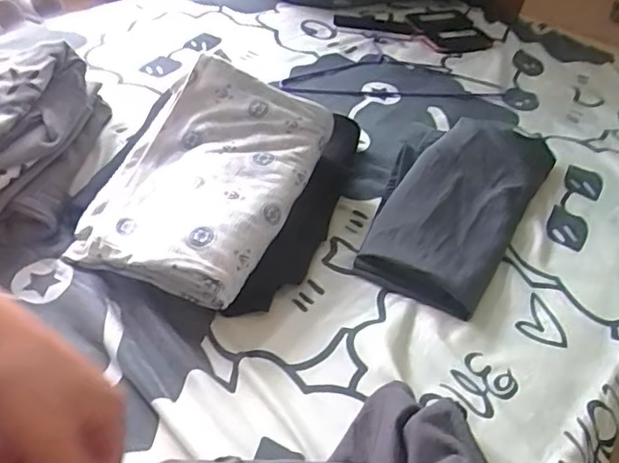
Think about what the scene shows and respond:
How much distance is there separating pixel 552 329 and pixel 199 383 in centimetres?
35.9

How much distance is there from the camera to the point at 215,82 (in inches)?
27.97

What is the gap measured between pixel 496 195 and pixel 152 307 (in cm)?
42.7

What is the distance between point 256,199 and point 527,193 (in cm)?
35.7

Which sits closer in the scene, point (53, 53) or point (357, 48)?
point (53, 53)

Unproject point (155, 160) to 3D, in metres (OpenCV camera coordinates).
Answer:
(-0.174, -0.080, 0.682)

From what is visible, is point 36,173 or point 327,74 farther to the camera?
point 327,74

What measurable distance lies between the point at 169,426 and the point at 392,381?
0.20 m

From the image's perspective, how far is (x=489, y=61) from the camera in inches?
43.82

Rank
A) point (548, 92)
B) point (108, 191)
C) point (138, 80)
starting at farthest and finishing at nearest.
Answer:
point (548, 92)
point (138, 80)
point (108, 191)

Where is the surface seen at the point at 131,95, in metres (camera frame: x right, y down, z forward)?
(-0.271, -0.207, 0.924)

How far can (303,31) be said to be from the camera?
3.624 ft

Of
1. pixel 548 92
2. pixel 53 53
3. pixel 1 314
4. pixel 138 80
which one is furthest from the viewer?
pixel 548 92

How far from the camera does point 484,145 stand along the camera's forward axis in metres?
0.79

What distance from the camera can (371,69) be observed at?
39.93 inches

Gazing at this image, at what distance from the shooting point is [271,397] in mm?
540

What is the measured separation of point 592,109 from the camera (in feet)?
3.32

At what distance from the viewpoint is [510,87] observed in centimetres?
103.7

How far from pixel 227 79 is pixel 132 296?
0.905 ft

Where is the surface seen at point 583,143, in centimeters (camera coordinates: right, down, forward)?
(40.8, -13.1, 90.1)

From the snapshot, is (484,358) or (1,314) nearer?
(1,314)

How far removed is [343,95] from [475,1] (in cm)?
57.3

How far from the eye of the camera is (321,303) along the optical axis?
2.068ft
